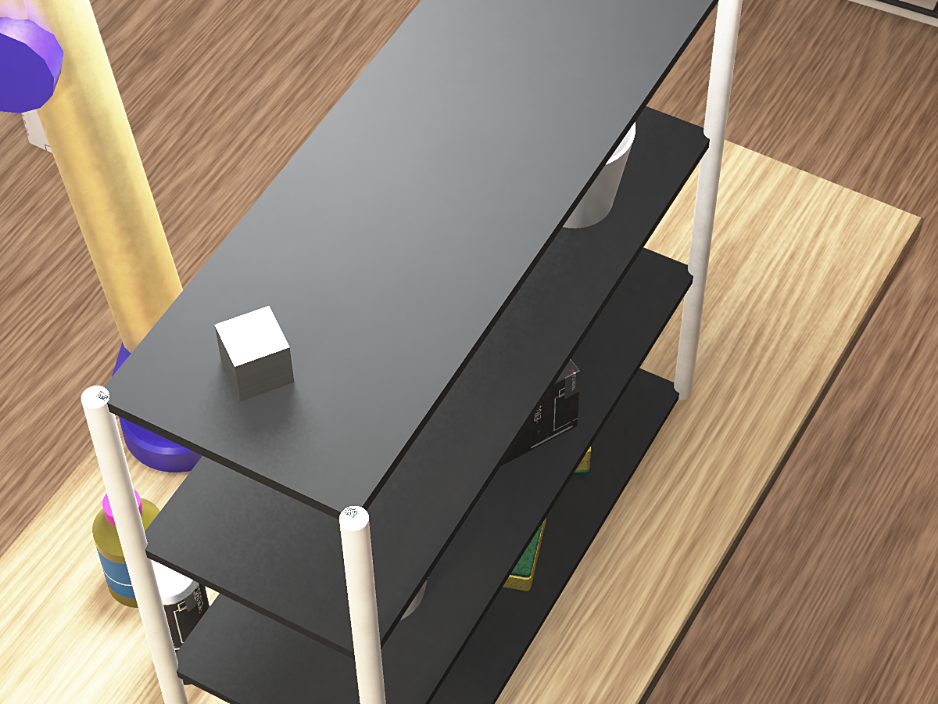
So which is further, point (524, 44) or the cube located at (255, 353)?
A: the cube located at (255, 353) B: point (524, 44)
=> B
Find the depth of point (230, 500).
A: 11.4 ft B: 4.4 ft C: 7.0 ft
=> B
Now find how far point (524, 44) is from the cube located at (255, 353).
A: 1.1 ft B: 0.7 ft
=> A
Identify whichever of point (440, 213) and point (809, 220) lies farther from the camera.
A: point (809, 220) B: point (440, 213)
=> A
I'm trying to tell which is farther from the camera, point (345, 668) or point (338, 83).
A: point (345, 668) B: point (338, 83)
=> B
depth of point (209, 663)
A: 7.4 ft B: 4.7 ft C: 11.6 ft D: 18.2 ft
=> B
